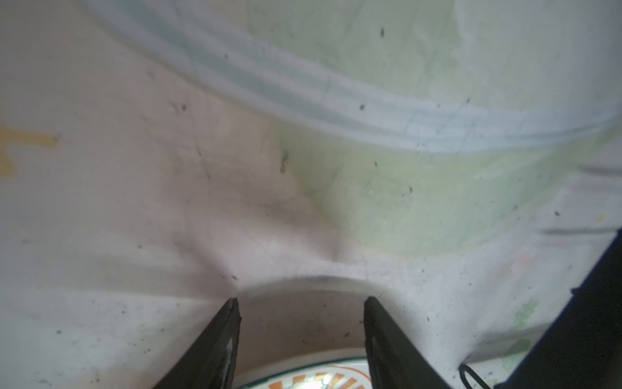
Depth comparison of point column 159, row 94 and point column 451, row 327: the farther is point column 451, row 327.
Measured from the camera, point column 443, row 30 is 7.5 centimetres away.
From the camera's viewpoint, the closer of point column 356, row 94 and point column 96, row 372 is point column 356, row 94.
